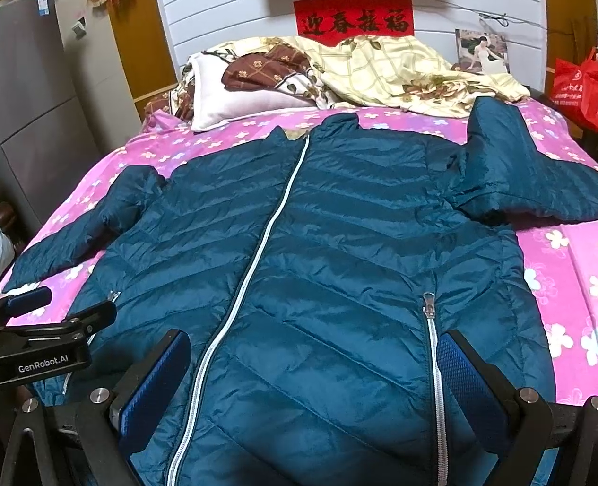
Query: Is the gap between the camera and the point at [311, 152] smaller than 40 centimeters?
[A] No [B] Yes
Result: [A]
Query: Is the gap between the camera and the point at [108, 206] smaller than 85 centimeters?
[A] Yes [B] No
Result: [A]
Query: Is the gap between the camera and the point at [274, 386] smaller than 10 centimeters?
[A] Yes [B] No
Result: [B]
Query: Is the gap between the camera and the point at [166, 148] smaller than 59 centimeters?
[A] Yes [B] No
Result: [B]
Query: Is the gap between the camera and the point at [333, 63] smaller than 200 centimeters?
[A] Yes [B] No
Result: [A]
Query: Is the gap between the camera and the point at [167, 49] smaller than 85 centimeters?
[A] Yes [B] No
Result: [B]
